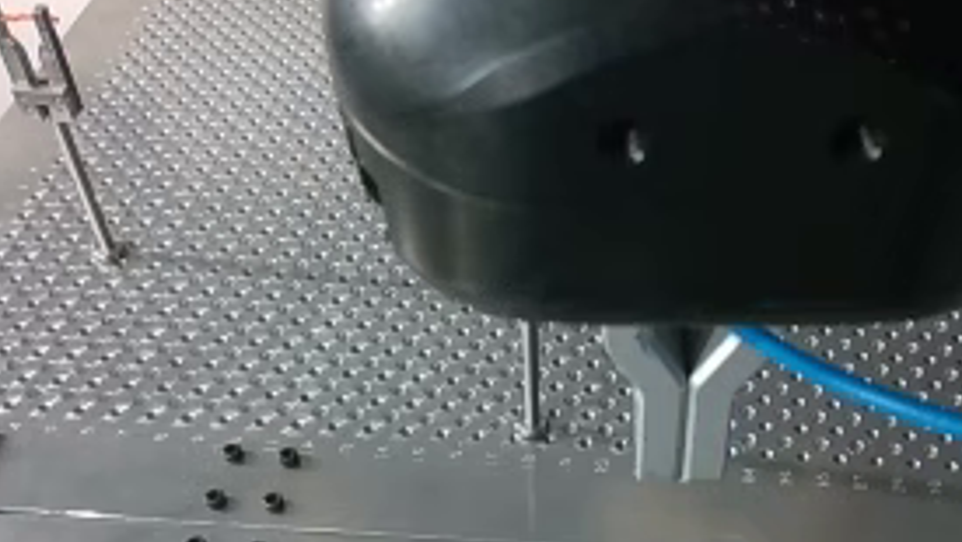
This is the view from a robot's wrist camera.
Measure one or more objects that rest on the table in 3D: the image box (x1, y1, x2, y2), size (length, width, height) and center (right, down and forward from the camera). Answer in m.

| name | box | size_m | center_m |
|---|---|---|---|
| metal post | [518, 322, 546, 441] | [0.041, 0.012, 0.044] | [0.029, 0.062, 0.583] |

